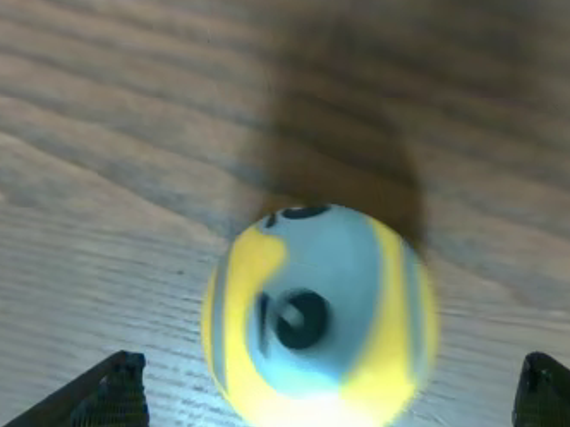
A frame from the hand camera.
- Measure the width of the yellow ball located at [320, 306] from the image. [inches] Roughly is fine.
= 2
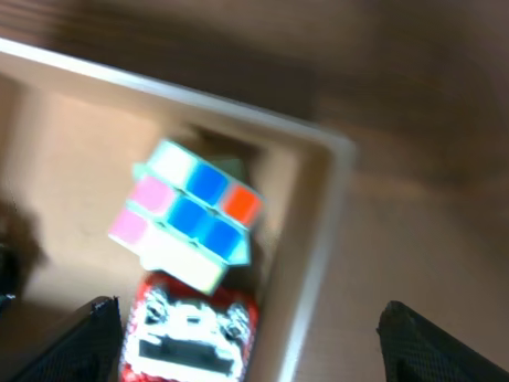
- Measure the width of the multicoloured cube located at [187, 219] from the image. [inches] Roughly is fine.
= 3
